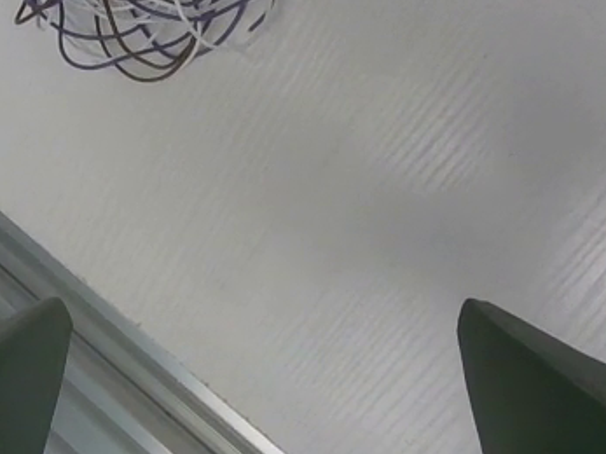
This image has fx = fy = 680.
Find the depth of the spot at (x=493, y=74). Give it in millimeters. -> 274 millimeters
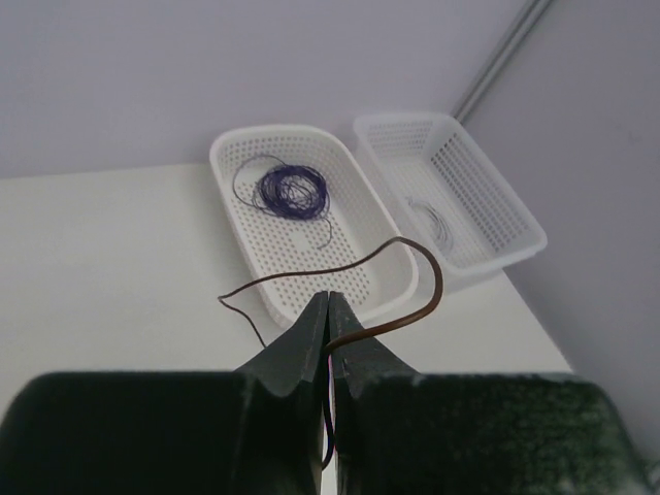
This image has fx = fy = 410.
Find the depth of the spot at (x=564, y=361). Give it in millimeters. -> 715 millimeters
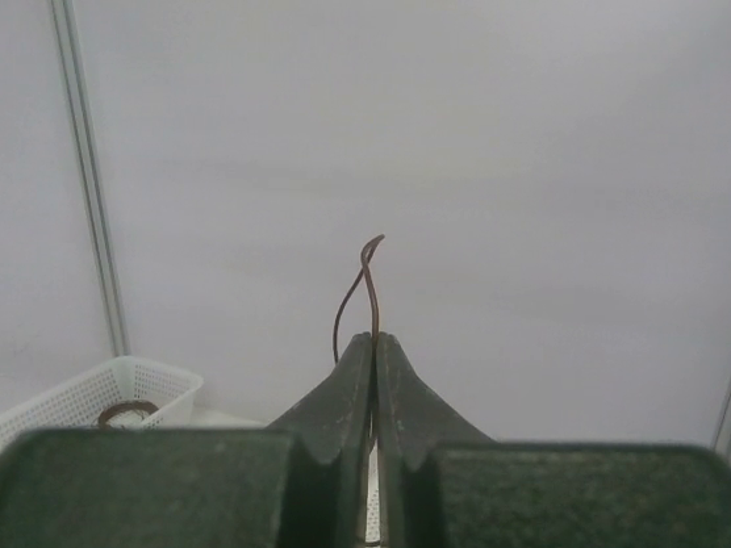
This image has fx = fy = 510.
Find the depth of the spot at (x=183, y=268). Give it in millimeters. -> 1067 millimeters
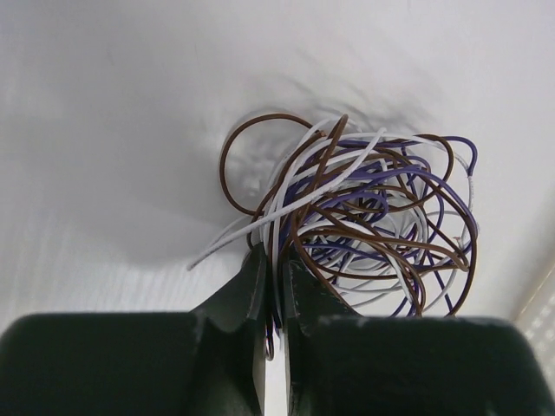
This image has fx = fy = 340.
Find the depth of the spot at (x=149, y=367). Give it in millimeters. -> 31 millimeters
